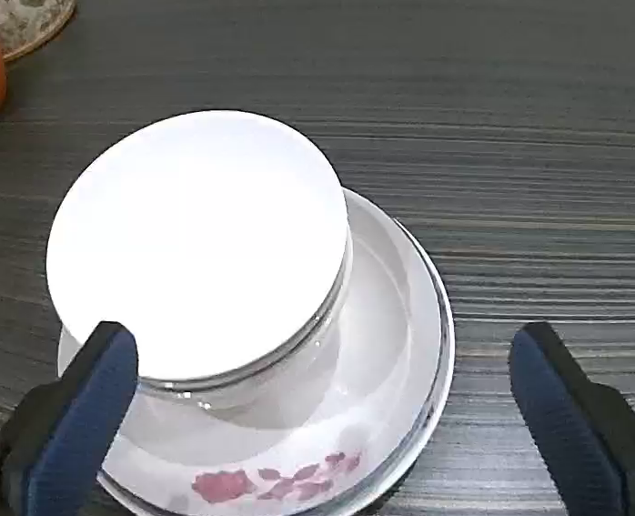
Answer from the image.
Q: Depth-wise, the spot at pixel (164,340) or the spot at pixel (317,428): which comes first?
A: The spot at pixel (164,340).
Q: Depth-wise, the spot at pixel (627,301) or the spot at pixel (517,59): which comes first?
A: The spot at pixel (627,301).
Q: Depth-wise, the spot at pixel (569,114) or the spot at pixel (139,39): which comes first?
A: The spot at pixel (569,114).
